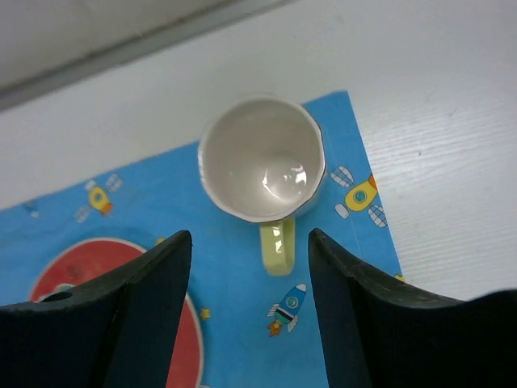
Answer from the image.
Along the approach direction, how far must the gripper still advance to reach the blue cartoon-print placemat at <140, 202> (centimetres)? ~14 cm.
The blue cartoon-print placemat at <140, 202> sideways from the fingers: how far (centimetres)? 12 cm to the left.
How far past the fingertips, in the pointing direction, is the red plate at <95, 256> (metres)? ~0.09 m.
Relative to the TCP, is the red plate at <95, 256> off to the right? Nope.
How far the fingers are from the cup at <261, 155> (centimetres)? ~10 cm.
